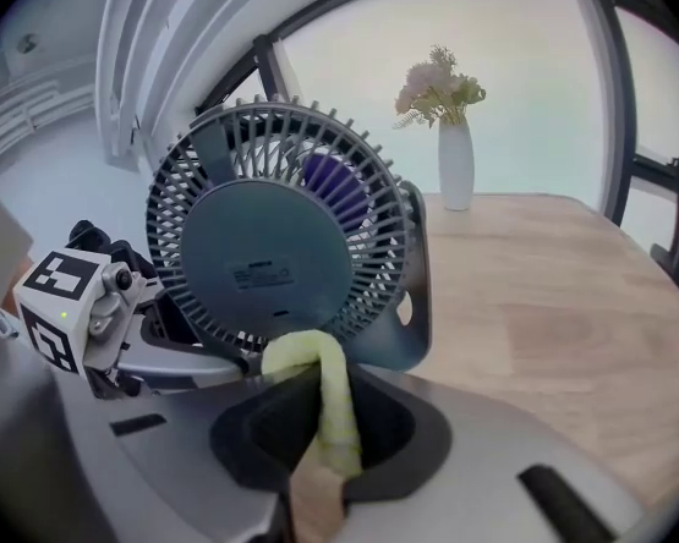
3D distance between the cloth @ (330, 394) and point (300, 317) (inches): 1.9
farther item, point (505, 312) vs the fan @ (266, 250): point (505, 312)
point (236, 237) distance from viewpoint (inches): 3.0
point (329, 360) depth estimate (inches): 4.0
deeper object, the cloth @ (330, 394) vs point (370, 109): point (370, 109)
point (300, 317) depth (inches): 4.3
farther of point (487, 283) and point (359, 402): point (487, 283)
